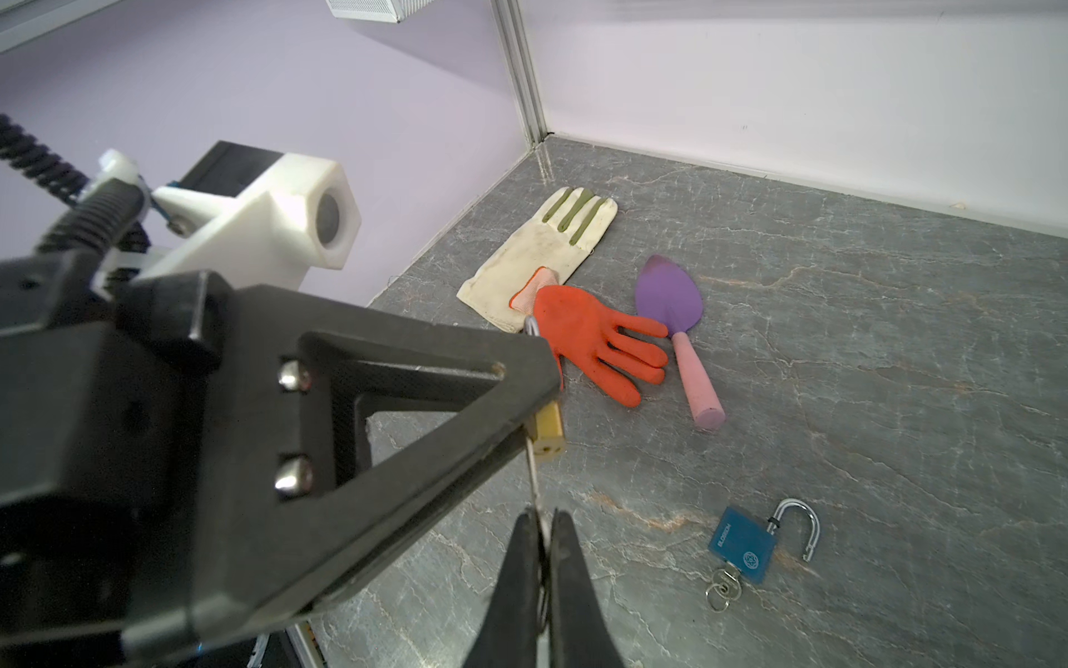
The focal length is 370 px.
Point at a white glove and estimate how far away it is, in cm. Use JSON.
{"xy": [543, 255], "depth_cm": 53.0}
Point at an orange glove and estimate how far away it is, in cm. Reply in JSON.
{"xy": [583, 341], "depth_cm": 41.6}
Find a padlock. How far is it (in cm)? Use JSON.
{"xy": [549, 433], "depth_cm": 10.1}
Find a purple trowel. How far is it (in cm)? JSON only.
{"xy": [671, 301], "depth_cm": 43.2}
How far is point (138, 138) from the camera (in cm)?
38.5
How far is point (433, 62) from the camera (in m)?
0.586
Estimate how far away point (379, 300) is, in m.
0.587
